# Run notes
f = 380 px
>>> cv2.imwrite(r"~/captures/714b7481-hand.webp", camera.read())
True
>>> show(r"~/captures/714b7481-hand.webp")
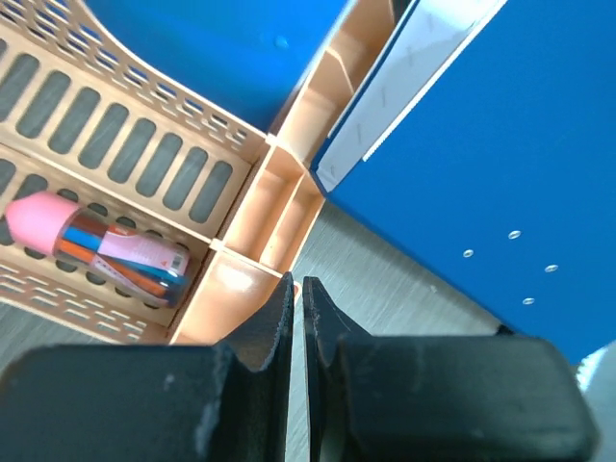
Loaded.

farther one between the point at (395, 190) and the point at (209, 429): point at (395, 190)
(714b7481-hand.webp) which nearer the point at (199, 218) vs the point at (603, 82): point at (603, 82)
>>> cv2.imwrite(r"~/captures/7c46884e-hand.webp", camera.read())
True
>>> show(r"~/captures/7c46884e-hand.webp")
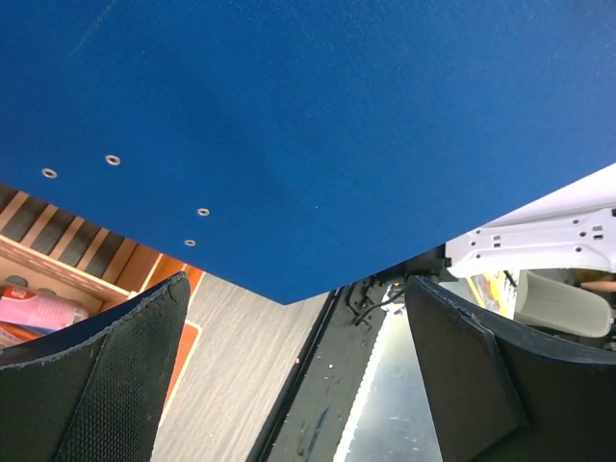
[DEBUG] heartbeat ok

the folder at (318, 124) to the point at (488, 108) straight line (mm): 79
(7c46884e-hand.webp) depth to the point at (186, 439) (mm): 392
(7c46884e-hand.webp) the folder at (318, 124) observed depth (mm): 171
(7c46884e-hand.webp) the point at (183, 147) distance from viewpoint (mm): 172
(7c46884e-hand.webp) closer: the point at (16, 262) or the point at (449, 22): point at (449, 22)
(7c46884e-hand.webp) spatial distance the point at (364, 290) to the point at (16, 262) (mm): 455
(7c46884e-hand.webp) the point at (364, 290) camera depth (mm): 614
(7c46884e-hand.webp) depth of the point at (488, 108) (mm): 173
